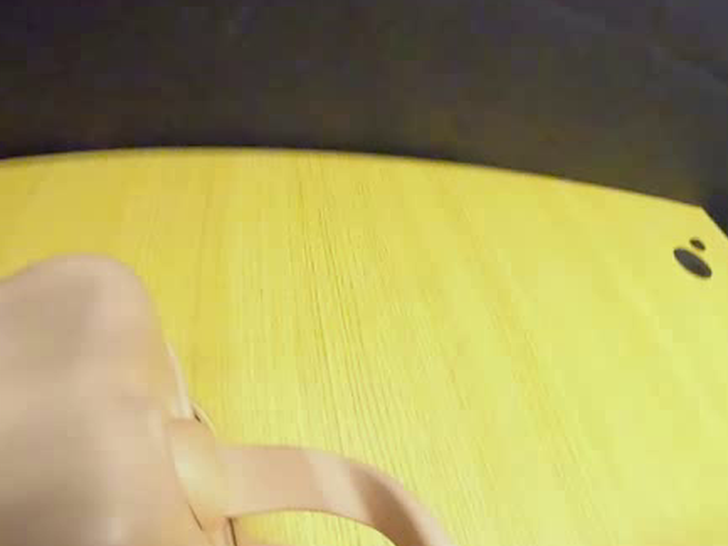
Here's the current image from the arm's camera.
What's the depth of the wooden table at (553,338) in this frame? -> approximately 0.407 m
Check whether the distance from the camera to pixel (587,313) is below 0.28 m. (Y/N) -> N
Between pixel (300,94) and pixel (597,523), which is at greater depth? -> pixel (300,94)
